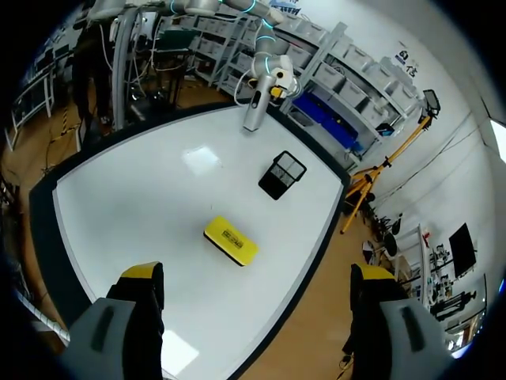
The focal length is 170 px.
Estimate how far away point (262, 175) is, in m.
0.49
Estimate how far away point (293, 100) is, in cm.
175.9
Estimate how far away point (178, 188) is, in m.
0.35
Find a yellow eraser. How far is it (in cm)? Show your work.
Position in the image: (222, 233)
Opposite edges: (210, 223), (252, 259)
Apparent size = √((252 − 210)² + (259 − 223)²) = 55 px
True size ≈ 10.8 cm
Distance from the camera = focal length × true size ÷ apparent size = 170 × 10.8 ÷ 55 = 33.4 cm
